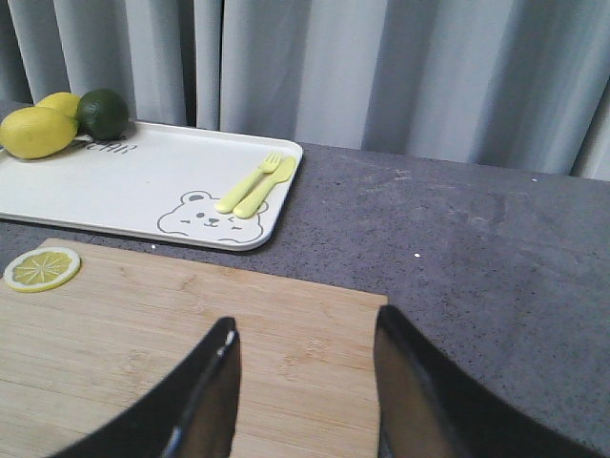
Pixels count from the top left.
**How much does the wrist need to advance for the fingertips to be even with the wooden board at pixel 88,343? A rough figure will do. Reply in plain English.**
Close to 0.19 metres.

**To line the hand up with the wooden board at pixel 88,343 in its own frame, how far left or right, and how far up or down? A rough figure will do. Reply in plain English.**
Go 0.16 metres left and 0.14 metres down.

